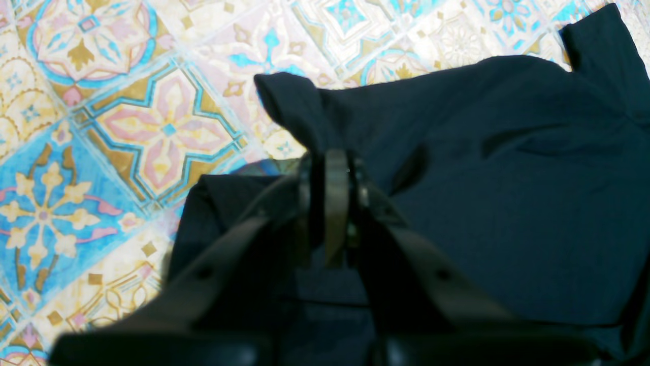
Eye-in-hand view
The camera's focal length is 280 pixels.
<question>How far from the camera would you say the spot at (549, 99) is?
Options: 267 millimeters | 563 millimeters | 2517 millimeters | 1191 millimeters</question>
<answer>267 millimeters</answer>
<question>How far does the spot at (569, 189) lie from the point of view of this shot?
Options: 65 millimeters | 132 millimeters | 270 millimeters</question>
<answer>270 millimeters</answer>
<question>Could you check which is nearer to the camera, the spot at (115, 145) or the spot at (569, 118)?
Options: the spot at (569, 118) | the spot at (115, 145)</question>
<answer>the spot at (115, 145)</answer>
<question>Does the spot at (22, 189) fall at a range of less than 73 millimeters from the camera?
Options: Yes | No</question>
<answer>No</answer>
